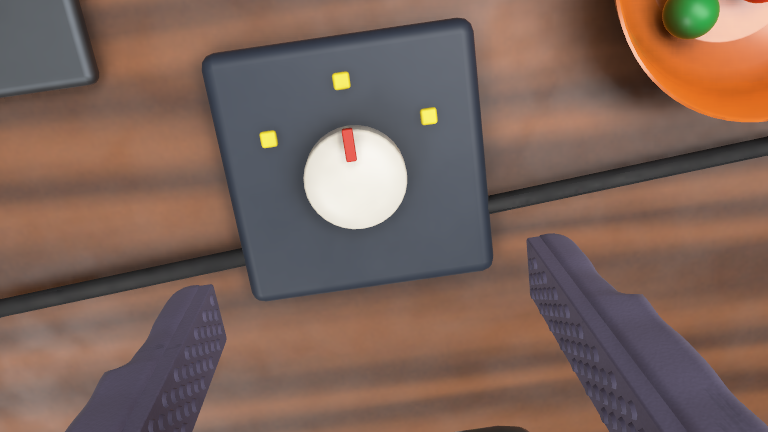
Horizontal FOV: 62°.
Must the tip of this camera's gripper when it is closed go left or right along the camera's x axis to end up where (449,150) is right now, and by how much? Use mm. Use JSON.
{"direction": "right", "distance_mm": 42}

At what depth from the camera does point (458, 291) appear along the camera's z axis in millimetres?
435

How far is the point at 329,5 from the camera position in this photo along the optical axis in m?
0.372

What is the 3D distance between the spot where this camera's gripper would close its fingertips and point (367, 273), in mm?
242

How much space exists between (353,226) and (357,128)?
0.188ft

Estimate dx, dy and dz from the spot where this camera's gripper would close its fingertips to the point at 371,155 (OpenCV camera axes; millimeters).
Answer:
(-4, -53, 189)

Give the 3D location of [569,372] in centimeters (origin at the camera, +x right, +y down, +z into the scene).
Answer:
(13.3, 11.2, 45.9)

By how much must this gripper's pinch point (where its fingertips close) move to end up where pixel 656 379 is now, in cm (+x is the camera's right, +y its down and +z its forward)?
(4.6, 0.7, -6.6)

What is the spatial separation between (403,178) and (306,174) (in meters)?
0.055

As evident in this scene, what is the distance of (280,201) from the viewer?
0.391 m

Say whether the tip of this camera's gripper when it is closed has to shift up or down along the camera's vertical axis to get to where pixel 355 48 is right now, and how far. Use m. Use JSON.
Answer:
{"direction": "up", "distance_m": 0.114}

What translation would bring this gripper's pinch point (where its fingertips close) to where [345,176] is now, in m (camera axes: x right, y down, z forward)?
(-0.019, -0.041, 0.193)

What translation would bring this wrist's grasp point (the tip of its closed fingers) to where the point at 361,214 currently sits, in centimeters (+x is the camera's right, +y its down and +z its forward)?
(-1.0, -2.0, 20.0)

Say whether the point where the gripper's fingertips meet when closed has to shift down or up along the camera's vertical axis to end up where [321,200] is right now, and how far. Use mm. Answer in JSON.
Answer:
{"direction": "up", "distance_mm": 28}

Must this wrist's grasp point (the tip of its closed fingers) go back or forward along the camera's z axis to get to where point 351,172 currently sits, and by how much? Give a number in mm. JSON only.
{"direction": "forward", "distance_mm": 192}

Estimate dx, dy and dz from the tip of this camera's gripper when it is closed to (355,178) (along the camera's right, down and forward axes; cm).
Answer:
(-1.3, -4.0, 19.3)

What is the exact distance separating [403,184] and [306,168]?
0.184 ft

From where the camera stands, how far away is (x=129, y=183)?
0.402 m

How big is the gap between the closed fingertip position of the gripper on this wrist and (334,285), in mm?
246

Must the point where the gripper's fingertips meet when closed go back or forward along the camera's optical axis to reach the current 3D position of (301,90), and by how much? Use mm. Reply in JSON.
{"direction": "forward", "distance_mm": 202}
